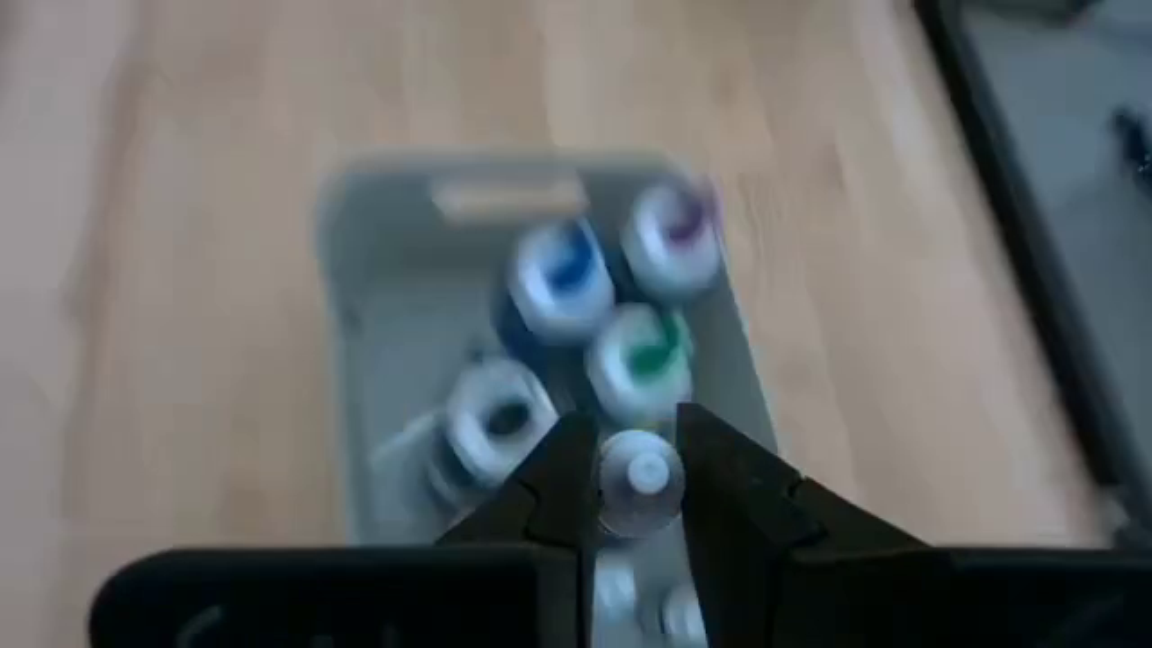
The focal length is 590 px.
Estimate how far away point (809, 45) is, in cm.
39.7
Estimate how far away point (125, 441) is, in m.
0.211
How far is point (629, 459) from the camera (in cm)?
8.9
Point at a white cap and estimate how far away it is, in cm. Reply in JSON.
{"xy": [674, 267], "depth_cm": 19.3}
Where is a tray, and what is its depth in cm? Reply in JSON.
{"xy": [414, 260], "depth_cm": 26.1}
